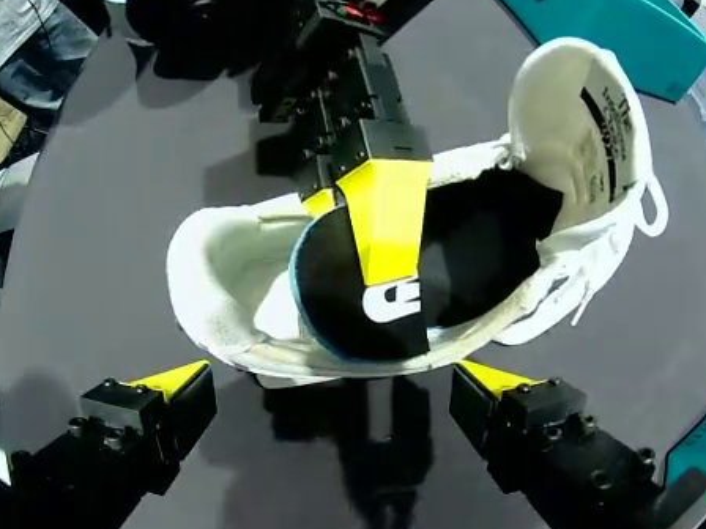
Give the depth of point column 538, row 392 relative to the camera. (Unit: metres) Approximately 0.071m.
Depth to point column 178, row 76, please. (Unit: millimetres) It's roughly 269mm from the lens.
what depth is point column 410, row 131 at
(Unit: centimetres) I'd say 9.6cm.
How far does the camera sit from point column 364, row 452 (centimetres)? Its depth is about 17.4cm.
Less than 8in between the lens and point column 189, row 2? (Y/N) Y
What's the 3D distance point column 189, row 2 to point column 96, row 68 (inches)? Estimated: 15.2in.
